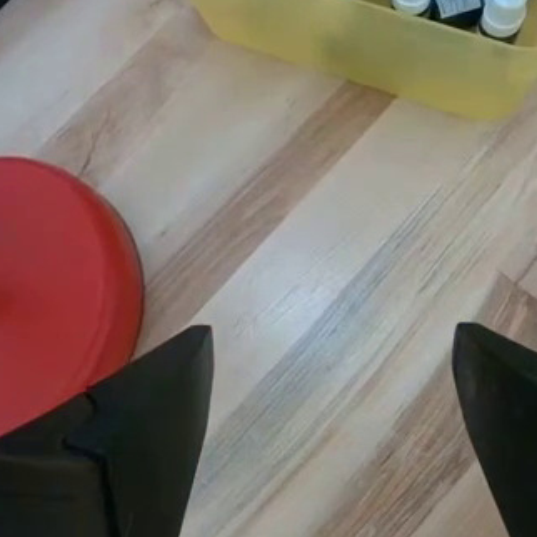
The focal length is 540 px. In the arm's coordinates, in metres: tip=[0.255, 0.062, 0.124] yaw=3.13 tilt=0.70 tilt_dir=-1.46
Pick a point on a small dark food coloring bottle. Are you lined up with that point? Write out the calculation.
Small dark food coloring bottle: at (459, 4)
Spot straight below the gripper: (343, 403)
Error right in the picture ≈ 0.062 m
Error up in the picture ≈ 0.180 m
Picture right, in the arm's axes = (cos(yaw), sin(yaw)) = (cos(3.13), sin(3.13)) = (-1.000, 0.012)
Picture up, in the arm's axes = (-sin(yaw), cos(yaw)) = (-0.012, -1.000)
Move = error right * picture right + error up * picture up = 0.062 * (-1.000, 0.012) + 0.180 * (-0.012, -1.000) = (-0.064, -0.179) m
Target = tip + move = (0.255, 0.062) + (-0.064, -0.179) = (0.191, -0.117) m
Length of the move = sqrt((-0.064)^2 + (-0.179)^2) = 0.190 m
Lined up (within 0.02 m)? 0.190 >= 0.02, so no
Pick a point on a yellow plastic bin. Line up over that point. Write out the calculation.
Yellow plastic bin: at (426, 60)
Spot straight below the gripper: (343, 403)
Error right in the picture ≈ 0.039 m
Error up in the picture ≈ 0.133 m
Picture right, in the arm's axes = (cos(yaw), sin(yaw)) = (cos(3.13), sin(3.13)) = (-1.000, 0.012)
Picture up, in the arm's axes = (-sin(yaw), cos(yaw)) = (-0.012, -1.000)
Move = error right * picture right + error up * picture up = 0.039 * (-1.000, 0.012) + 0.133 * (-0.012, -1.000) = (-0.041, -0.133) m
Target = tip + move = (0.255, 0.062) + (-0.041, -0.133) = (0.214, -0.071) m
Length of the move = sqrt((-0.041)^2 + (-0.133)^2) = 0.139 m
Already lined up (within 0.02 m)? 0.139 >= 0.02, so no
